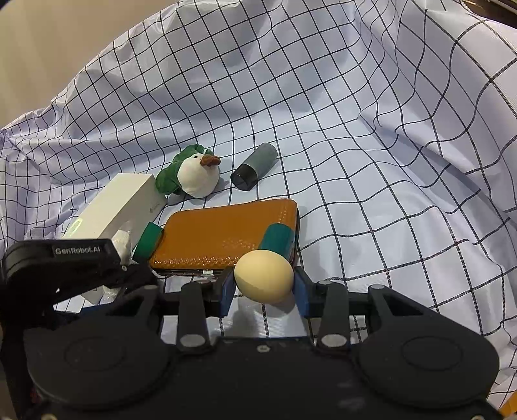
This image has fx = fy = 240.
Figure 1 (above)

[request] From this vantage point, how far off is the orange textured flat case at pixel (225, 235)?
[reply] Around 22.0 cm.
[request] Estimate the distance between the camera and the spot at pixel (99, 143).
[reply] Around 36.9 cm.
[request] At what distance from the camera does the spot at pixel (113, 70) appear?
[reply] Around 31.7 cm.
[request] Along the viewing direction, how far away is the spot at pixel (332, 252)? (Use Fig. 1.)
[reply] Around 18.7 cm.
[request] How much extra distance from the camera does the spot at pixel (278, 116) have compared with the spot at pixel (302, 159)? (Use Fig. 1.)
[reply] Around 7.2 cm.
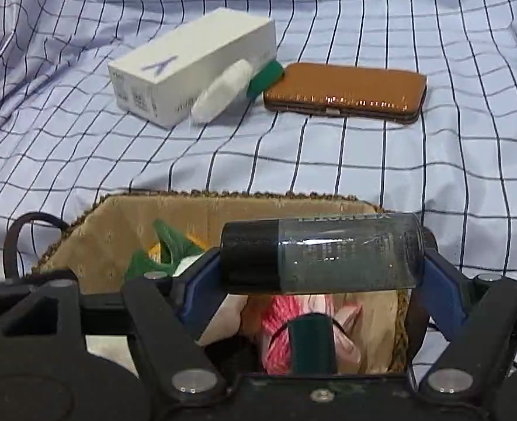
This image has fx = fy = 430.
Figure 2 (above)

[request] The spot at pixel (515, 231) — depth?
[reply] Around 28.1 cm.
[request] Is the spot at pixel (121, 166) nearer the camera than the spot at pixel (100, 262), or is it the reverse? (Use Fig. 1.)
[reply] The spot at pixel (100, 262).
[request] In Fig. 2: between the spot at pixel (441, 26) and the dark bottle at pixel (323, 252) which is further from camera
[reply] The spot at pixel (441, 26).
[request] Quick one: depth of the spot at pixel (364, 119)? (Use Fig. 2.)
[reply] Around 37.2 cm.
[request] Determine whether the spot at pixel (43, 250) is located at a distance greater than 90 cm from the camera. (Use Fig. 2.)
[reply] Nope.
